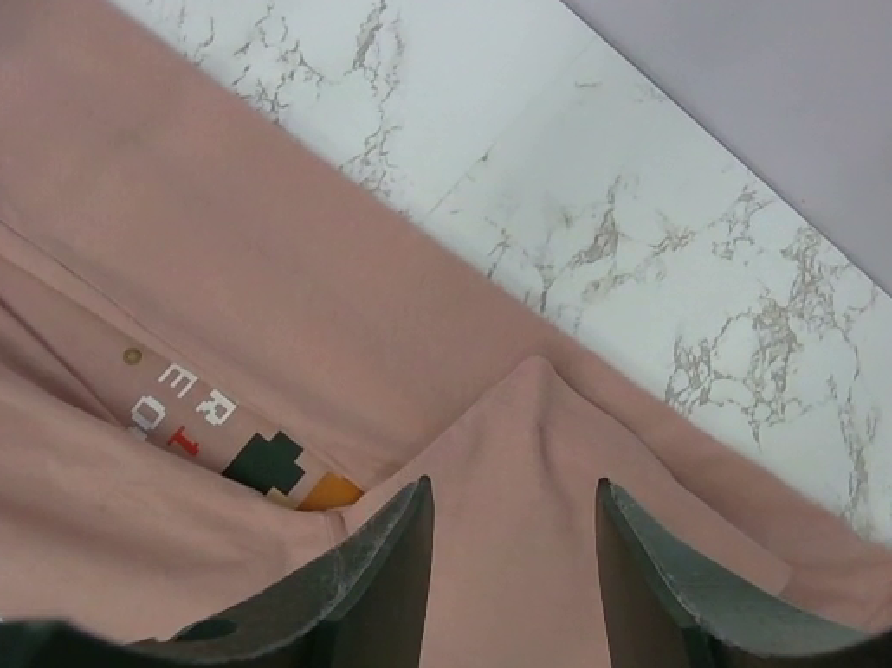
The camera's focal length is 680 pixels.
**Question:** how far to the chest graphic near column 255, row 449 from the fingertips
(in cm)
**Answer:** 18.9

